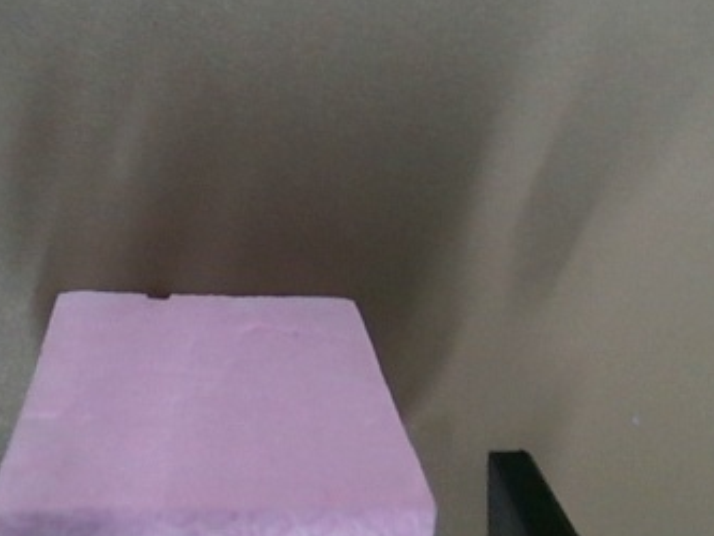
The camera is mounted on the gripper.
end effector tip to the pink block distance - 0.06 metres
